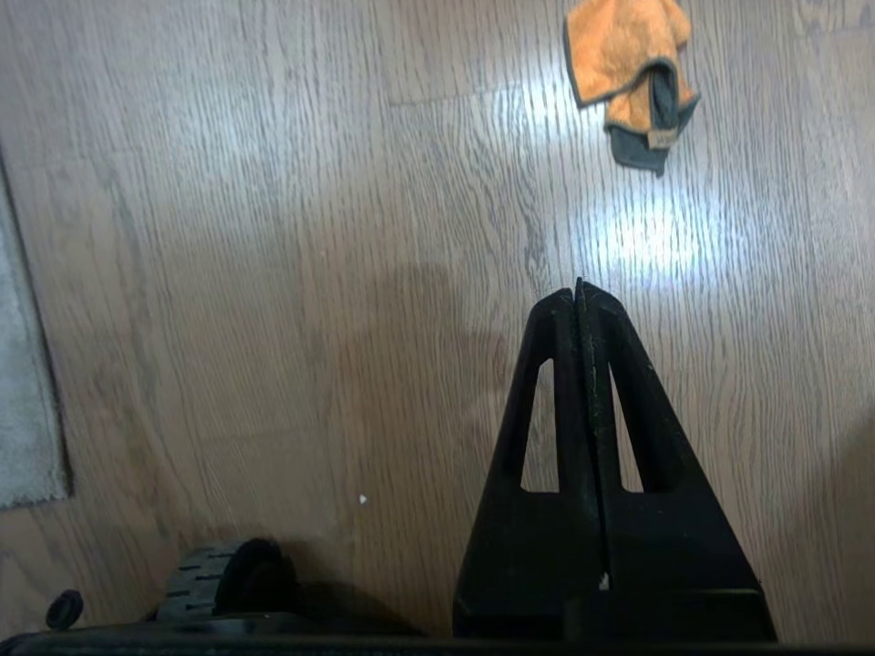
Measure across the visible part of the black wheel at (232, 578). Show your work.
Real size ≈ 12.2 cm
Edge pixels: (167, 585), (294, 572)
Size in pixels = √((294 - 167)² + (585 - 572)²) = 128 px
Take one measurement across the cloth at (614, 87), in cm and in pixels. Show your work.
Real size ≈ 10.3 cm
Edge pixels: (573, 92), (683, 80)
Size in pixels = √((683 - 573)² + (92 - 80)²) = 111 px
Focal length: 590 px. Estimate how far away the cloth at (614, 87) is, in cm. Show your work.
Depth = focal length · real size / size in pixels = 590 · 10.3 / 111 = 54.7 cm
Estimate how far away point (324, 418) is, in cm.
59.0
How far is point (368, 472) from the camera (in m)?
0.59
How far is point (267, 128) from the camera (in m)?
0.57
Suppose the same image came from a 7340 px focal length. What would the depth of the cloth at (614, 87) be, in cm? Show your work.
Depth = focal length · real size / size in pixels = 7340 · 10.3 / 111 = 681.1 cm
